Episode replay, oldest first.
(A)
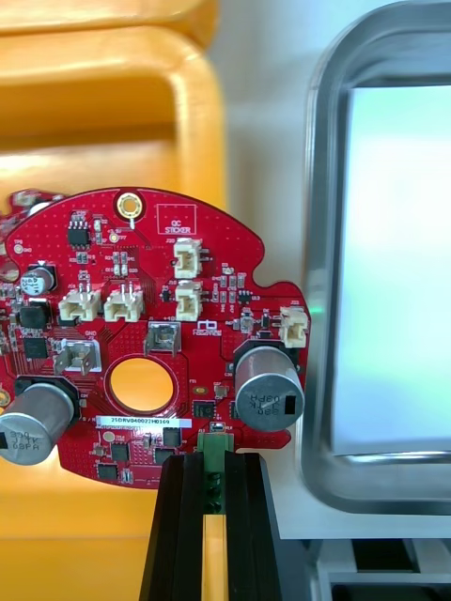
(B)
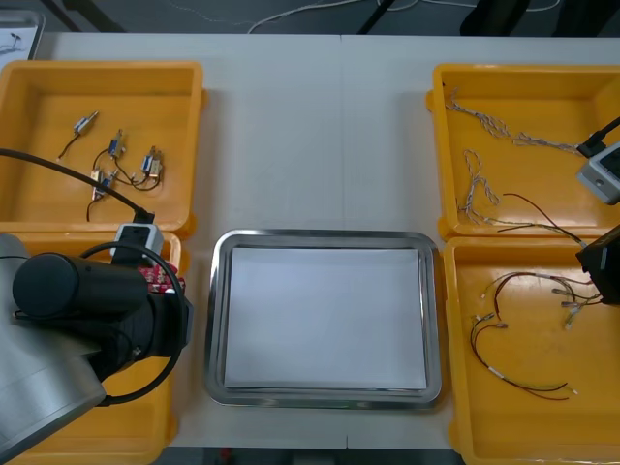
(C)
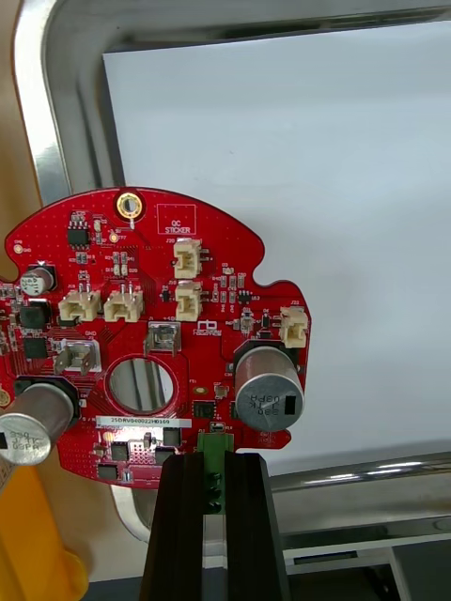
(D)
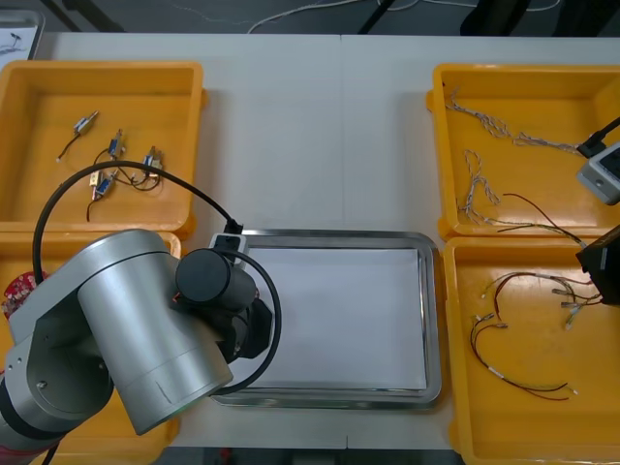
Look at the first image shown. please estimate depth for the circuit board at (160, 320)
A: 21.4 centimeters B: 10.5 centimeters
B
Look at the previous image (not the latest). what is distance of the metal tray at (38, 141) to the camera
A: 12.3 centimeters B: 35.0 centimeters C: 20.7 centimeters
A
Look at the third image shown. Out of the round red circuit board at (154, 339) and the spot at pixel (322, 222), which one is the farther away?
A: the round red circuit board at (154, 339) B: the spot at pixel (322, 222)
B
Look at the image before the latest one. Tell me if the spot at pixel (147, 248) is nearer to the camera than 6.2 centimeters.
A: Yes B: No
B
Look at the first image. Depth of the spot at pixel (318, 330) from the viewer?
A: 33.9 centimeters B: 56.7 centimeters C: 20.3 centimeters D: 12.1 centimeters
C
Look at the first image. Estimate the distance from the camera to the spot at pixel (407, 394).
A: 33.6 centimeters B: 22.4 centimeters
B
